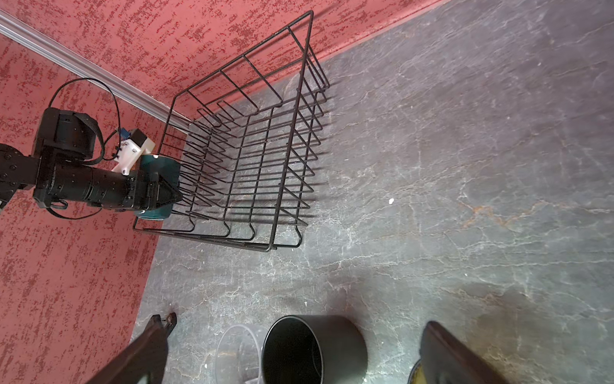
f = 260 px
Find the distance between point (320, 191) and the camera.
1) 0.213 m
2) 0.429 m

2

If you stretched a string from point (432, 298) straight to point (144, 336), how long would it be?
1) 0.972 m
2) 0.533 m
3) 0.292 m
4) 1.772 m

3

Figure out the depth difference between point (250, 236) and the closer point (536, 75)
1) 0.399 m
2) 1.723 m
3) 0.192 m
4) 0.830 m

3

